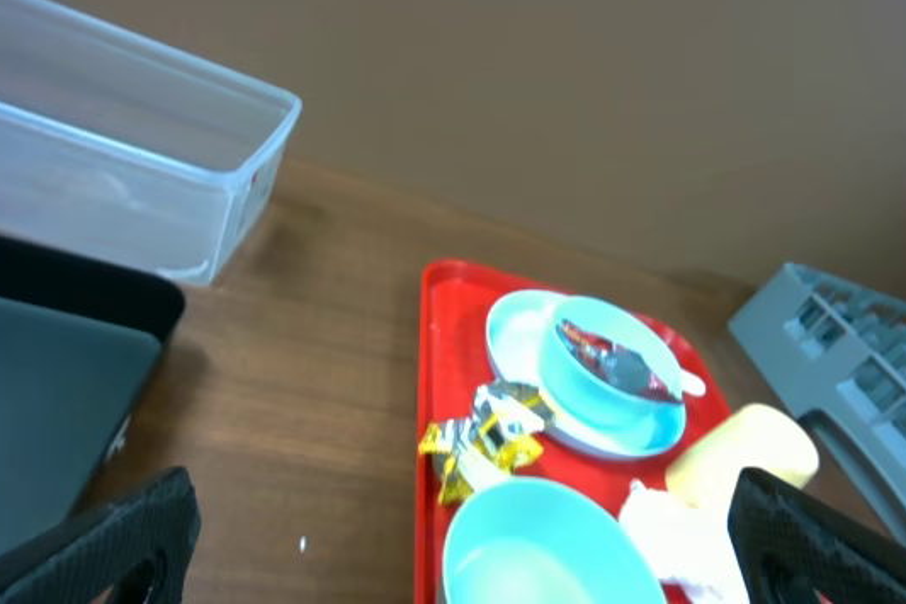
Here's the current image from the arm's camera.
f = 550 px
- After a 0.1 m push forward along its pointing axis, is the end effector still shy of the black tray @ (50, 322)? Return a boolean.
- True
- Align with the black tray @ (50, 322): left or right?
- Left
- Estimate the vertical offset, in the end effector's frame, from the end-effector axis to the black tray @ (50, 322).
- Down: 0.081 m
